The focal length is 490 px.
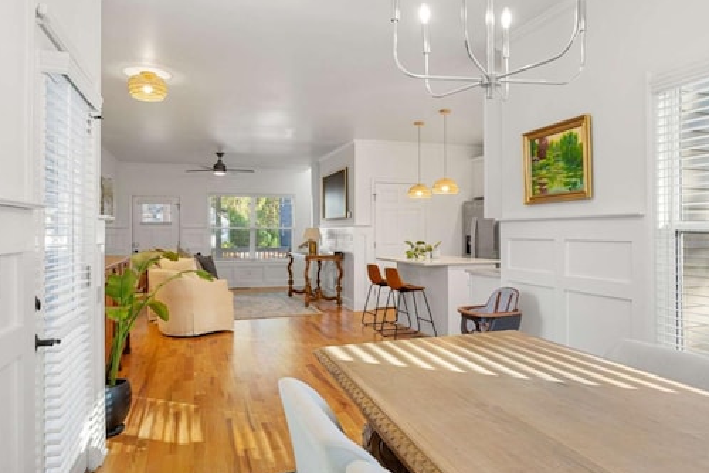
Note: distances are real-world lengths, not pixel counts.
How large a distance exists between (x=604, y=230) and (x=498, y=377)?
157 cm

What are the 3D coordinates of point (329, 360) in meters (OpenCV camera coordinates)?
(-0.09, 0.44, 1.77)

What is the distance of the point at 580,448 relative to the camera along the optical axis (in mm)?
1002

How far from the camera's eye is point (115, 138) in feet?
23.8

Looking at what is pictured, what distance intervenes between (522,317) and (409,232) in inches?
172

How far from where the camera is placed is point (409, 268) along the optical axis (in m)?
6.06

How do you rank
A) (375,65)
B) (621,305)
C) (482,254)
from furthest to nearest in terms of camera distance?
(482,254) > (375,65) > (621,305)

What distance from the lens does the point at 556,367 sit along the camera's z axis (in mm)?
1631

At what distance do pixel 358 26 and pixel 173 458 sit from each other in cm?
283

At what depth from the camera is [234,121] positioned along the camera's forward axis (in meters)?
6.07

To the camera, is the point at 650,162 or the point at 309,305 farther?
the point at 309,305

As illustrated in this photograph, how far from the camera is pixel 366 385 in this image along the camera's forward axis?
4.77 ft

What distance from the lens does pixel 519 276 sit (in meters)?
3.39

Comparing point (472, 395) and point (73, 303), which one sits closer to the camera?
point (472, 395)

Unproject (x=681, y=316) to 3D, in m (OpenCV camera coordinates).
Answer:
(1.59, 0.39, 2.33)

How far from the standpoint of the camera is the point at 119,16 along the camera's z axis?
124 inches

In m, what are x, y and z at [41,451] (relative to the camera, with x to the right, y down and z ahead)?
(-1.05, 0.72, 1.72)

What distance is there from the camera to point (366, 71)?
13.9 ft

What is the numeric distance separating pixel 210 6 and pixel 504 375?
273 cm

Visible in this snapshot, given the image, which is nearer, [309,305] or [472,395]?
[472,395]

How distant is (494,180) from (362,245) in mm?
3994

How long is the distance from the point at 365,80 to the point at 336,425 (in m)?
3.83

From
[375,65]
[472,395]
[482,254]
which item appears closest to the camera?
[472,395]
